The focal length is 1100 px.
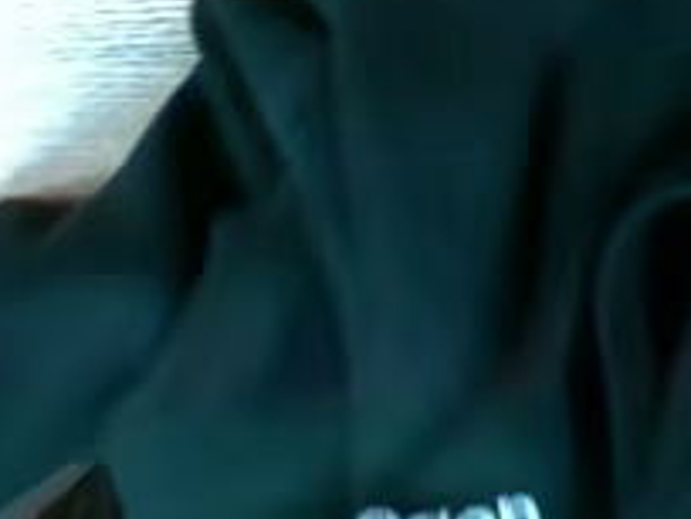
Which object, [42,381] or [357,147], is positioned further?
[42,381]

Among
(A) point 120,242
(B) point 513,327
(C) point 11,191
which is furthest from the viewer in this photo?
(C) point 11,191

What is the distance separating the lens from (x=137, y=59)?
0.23m

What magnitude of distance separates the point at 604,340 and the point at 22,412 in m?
0.10

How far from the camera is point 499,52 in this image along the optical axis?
18.2 centimetres

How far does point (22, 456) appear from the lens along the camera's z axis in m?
0.20

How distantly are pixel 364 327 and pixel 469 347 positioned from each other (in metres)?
0.02

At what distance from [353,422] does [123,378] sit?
0.133ft

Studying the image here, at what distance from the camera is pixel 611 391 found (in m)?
0.17

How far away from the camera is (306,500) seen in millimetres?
187

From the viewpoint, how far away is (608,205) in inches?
7.03

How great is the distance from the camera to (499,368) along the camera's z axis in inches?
6.84

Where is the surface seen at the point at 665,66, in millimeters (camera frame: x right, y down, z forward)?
(57, -34, 188)

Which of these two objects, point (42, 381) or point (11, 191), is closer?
point (42, 381)

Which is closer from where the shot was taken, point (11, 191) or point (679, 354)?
point (679, 354)

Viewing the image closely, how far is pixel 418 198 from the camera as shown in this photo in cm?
17.5

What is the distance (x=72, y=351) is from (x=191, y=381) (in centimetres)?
2.3

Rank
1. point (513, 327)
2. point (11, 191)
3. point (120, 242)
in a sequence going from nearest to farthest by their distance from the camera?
point (513, 327), point (120, 242), point (11, 191)

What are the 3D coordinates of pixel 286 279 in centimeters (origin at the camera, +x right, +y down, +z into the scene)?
(-0.9, 0.3, 18.4)

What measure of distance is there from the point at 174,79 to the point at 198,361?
6.8 centimetres

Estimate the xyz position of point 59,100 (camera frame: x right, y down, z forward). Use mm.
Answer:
(-57, -33, 235)

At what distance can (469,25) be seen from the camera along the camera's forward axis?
0.18m
